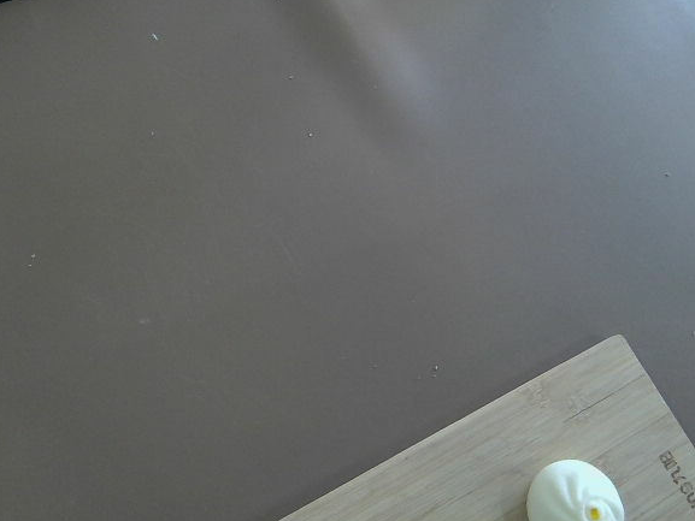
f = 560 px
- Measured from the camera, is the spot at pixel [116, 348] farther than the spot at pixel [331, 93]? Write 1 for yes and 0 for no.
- 0
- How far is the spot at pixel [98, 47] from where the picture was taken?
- 473 mm
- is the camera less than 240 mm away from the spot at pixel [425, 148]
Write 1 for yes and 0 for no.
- 0
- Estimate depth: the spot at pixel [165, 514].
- 356 mm
